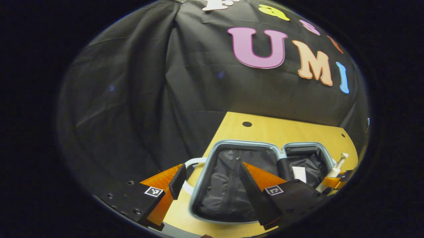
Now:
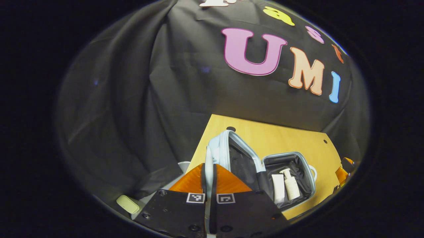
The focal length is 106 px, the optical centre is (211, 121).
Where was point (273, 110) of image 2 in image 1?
[288, 104]
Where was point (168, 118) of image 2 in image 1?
[184, 116]
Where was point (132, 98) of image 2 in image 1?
[148, 94]
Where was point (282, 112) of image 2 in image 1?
[297, 106]
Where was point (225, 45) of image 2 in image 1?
[233, 43]
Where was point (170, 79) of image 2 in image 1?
[185, 77]
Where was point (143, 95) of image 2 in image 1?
[159, 93]
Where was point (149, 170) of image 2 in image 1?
[162, 169]
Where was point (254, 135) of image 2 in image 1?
[270, 129]
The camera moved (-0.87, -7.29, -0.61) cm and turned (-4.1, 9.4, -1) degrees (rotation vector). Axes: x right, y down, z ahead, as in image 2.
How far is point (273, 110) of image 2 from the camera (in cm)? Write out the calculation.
Same point in image 1: (288, 104)
Lens distortion: too large to triangulate
Estimated depth ≈ 58.1 cm
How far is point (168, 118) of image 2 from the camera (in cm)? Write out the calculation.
Same point in image 1: (184, 116)
Lens distortion: small
Corrected for the turn = (184, 116) rotated by (4.1, -9.4, 1) degrees = (164, 107)
Shift in y = 107 - 118 = -11 px
Pixels from centre = 107 - 121 = -14 px
Depth = (focal length × move down - pixels from centre × move ahead) / shift = (106 × (-7.29) - (-14) × (-0.61)) / (-11) = (-772.74 - 8.54) / (-11) = -781.28 / (-11) = 71.0 cm
